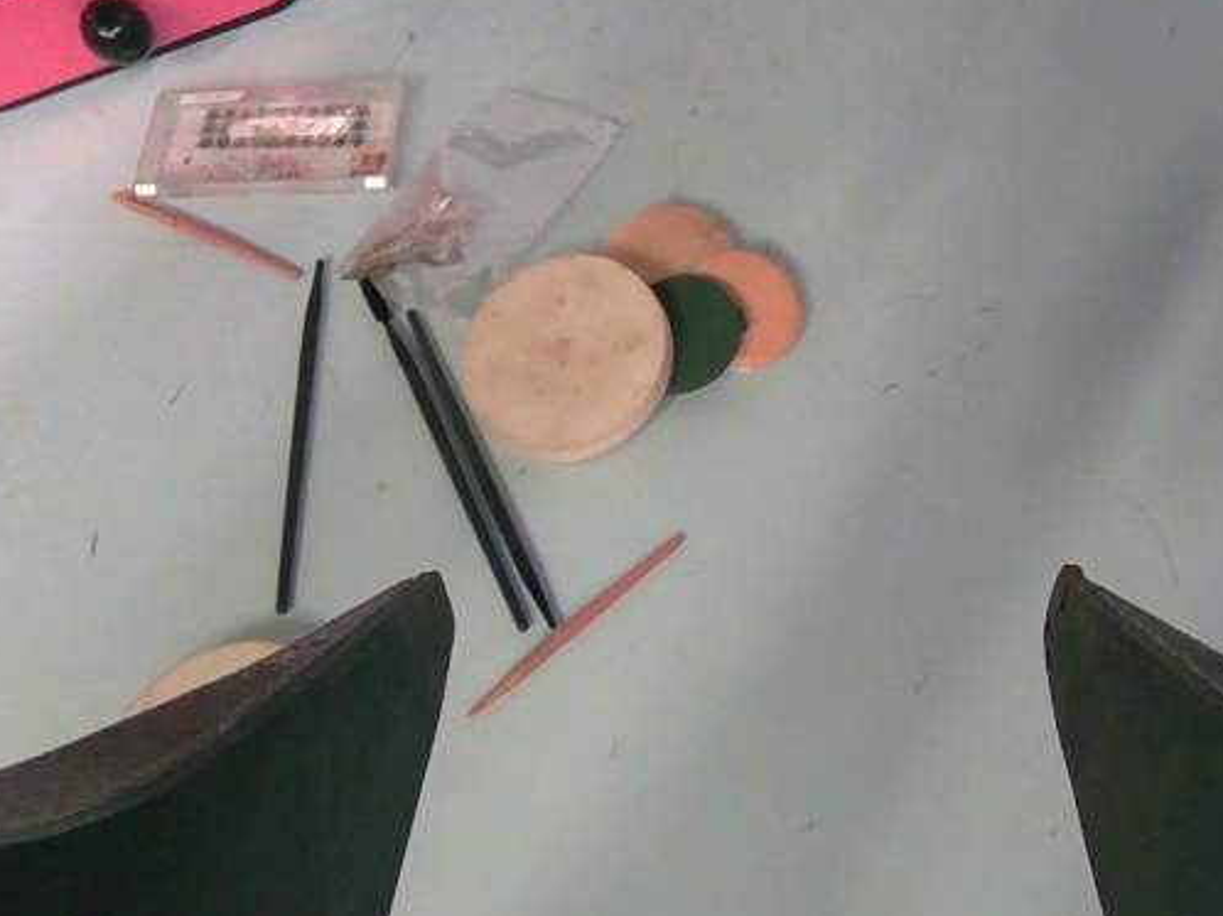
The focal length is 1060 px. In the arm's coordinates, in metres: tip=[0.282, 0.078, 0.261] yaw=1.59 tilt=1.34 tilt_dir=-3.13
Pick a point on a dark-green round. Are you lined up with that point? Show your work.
Dark-green round: at (706, 320)
Where the gripper would land if lowered vertically: (749, 835)
Error right in the picture ≈ -0.017 m
Error up in the picture ≈ 0.201 m
Picture right, in the arm's axes = (cos(yaw), sin(yaw)) = (cos(1.59), sin(1.59)) = (-0.019, 1.000)
Picture up, in the arm's axes = (-sin(yaw), cos(yaw)) = (-1.000, -0.019)
Move = error right × picture right + error up × picture up = -0.017 × (-0.019, 1.000) + 0.201 × (-1.000, -0.019) = (-0.201, -0.021) m
Target = tip + move = (0.282, 0.078) + (-0.201, -0.021) = (0.081, 0.057) m
Length of the move = √((-0.201)² + (-0.021)²) = 0.202 m
Lined up (within 0.02 m)? 0.202 ≥ 0.02, so no
